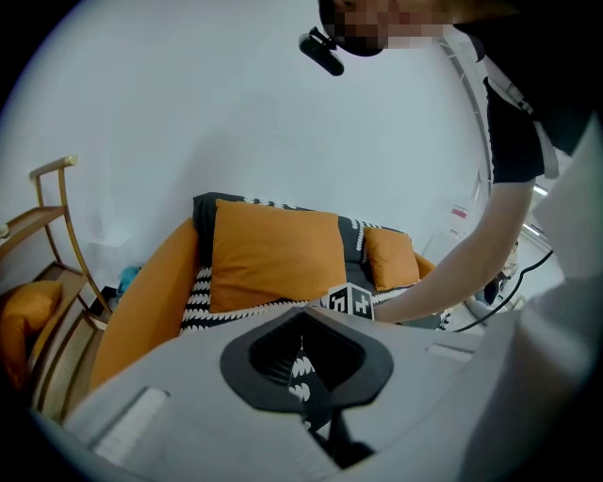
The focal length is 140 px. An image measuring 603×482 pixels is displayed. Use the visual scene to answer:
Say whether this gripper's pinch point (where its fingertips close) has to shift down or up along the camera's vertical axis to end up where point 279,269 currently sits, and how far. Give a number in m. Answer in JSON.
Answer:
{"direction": "down", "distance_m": 0.046}

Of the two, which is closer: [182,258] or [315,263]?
[182,258]

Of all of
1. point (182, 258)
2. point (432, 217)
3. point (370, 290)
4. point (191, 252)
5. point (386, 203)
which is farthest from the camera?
point (432, 217)

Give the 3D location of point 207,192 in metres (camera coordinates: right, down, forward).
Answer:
(-0.411, -0.200, 0.530)

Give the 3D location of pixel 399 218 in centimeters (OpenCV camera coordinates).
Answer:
(77.3, -15.9, 99.9)

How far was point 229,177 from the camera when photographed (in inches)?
21.10

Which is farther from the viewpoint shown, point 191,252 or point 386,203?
point 386,203

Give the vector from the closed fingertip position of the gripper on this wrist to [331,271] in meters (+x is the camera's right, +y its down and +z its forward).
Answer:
(0.101, 0.074, 0.423)

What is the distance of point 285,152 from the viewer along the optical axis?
56.2 centimetres

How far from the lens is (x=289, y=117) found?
1.620 ft

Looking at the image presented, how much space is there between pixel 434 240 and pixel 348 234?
1.58 m

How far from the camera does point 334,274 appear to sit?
0.54 meters

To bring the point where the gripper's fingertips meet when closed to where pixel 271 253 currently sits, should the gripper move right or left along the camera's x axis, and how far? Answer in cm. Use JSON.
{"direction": "left", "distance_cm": 10.9}

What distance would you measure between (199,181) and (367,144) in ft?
2.80

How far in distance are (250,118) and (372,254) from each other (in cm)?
90.5

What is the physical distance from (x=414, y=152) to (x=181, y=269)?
1.43 meters

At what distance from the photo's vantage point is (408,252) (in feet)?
2.75

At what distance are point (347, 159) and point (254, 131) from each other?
462 mm

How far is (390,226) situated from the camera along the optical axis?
990 millimetres

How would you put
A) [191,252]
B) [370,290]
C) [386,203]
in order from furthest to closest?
1. [386,203]
2. [370,290]
3. [191,252]

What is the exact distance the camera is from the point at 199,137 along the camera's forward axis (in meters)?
0.42

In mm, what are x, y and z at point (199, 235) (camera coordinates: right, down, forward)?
(-401, -11, 478)

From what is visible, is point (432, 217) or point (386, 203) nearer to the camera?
point (386, 203)

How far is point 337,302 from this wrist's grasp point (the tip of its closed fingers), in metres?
0.16

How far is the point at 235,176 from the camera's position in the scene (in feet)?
1.78

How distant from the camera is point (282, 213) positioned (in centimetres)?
53.5

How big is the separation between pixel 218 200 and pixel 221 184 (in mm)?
97
